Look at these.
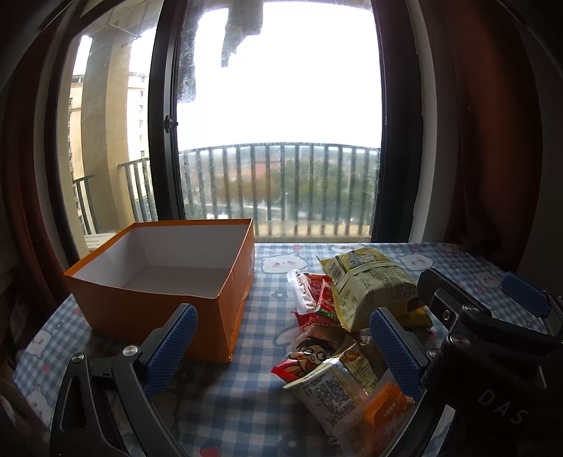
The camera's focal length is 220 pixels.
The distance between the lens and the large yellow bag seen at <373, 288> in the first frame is 0.242m.
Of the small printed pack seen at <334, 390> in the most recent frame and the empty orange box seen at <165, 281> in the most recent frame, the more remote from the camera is the empty orange box.
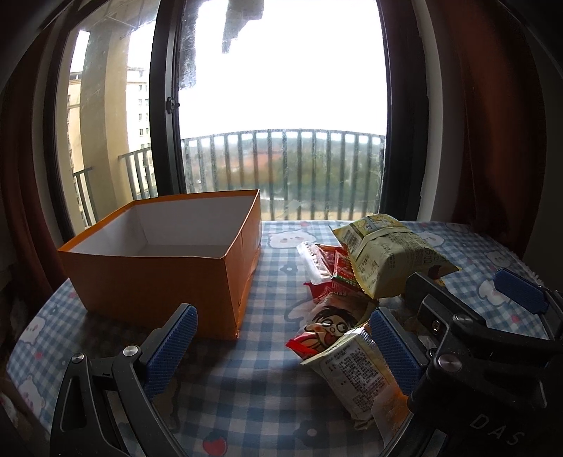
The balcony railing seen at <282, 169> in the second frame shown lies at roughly 0.681m from the camera.
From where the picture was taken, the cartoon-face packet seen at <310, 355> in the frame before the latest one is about 0.214m away.
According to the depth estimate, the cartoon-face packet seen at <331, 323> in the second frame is 0.201m from the camera.
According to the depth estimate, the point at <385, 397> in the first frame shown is 0.139m from the camera.
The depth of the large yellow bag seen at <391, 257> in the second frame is 0.216m.
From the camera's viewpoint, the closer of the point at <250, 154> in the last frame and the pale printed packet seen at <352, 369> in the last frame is the pale printed packet seen at <352, 369> in the last frame.
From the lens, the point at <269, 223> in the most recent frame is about 0.535m away.
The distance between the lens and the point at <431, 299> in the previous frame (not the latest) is 0.087m.
